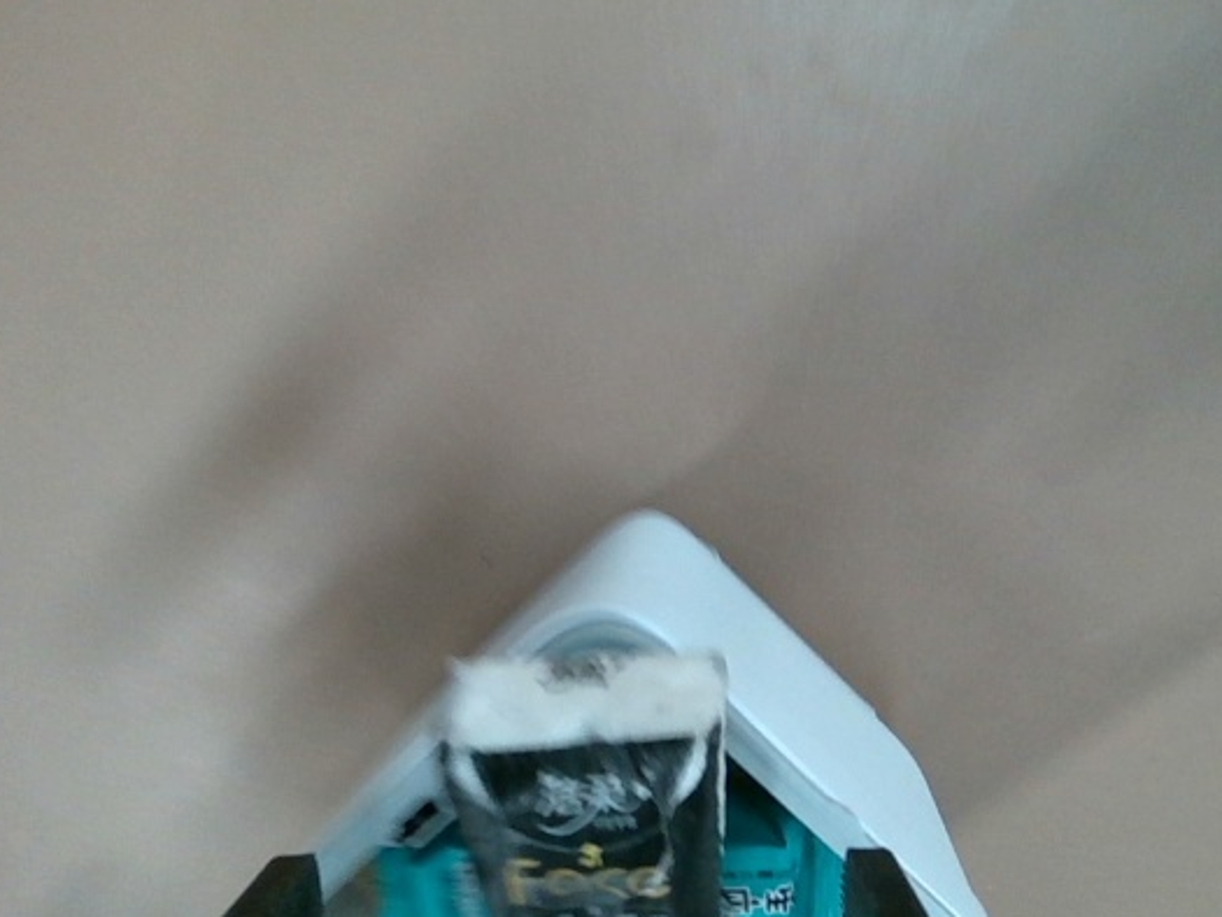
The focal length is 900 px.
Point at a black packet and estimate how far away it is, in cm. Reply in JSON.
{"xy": [583, 766], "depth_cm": 15.7}
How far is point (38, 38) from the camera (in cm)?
27.9
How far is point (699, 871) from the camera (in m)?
0.168
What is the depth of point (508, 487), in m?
0.304
